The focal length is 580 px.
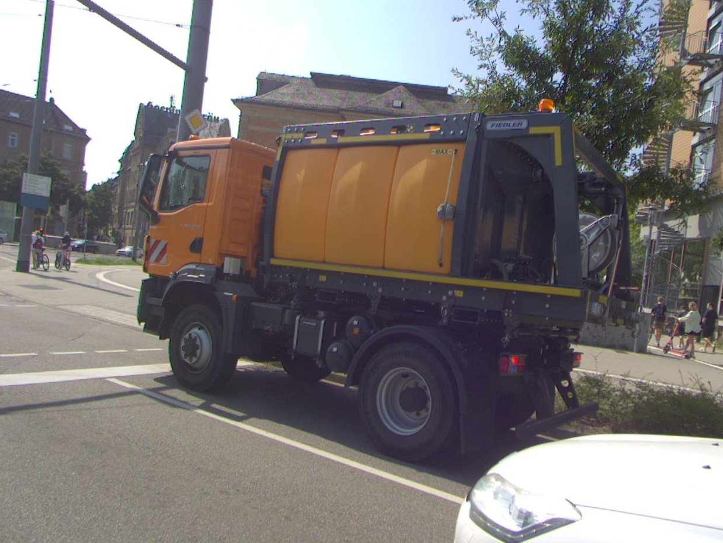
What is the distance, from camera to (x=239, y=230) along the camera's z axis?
23.8 feet

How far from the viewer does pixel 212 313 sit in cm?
696

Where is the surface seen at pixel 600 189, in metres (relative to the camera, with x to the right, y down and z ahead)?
(2.74, -0.91, 6.49)

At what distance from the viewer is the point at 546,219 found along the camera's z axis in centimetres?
675

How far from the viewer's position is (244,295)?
22.0 ft

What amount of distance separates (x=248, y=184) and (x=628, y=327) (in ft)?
15.3

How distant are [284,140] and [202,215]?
1497mm

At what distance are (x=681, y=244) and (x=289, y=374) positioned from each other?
2967cm

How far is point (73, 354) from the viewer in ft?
28.0

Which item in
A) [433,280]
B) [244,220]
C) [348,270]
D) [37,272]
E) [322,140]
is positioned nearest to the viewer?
[433,280]

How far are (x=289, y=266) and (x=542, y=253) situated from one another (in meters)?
2.99

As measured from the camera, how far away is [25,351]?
27.2 feet

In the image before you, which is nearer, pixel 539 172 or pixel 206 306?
pixel 539 172

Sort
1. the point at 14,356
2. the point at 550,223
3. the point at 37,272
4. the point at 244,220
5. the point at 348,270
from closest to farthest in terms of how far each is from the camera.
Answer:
the point at 348,270
the point at 550,223
the point at 244,220
the point at 14,356
the point at 37,272

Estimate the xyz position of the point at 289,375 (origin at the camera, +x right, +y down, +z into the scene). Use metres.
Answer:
(-1.08, 1.54, 8.90)

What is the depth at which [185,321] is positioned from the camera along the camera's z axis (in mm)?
7255

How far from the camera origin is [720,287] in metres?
24.0

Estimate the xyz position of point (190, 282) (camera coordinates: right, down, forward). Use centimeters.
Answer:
(-211, 13, 734)

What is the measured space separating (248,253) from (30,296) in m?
11.7

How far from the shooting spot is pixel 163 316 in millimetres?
7416

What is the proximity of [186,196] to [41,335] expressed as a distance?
427cm

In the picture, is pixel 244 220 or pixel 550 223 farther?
pixel 244 220

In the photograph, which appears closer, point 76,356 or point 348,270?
point 348,270
